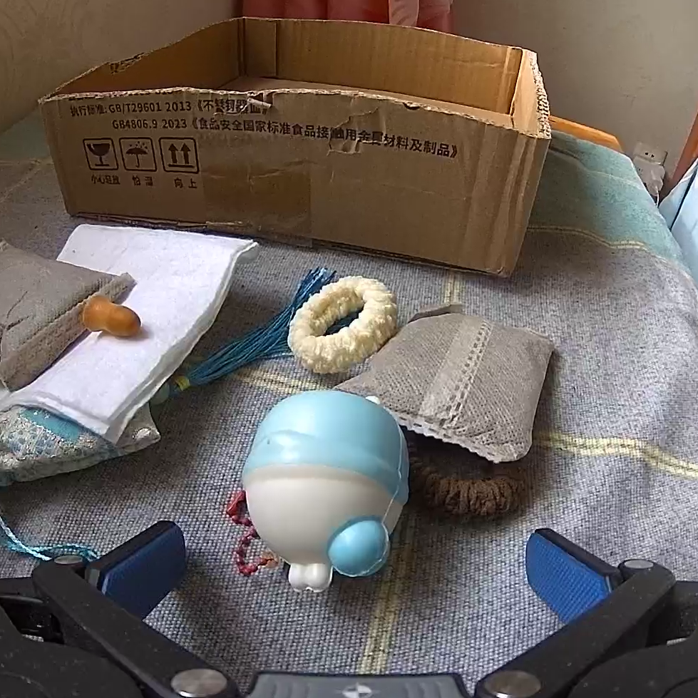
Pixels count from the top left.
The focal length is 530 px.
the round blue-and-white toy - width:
0.042 metres.
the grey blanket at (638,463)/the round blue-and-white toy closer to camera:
The round blue-and-white toy.
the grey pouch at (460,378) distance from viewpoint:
0.170 metres.
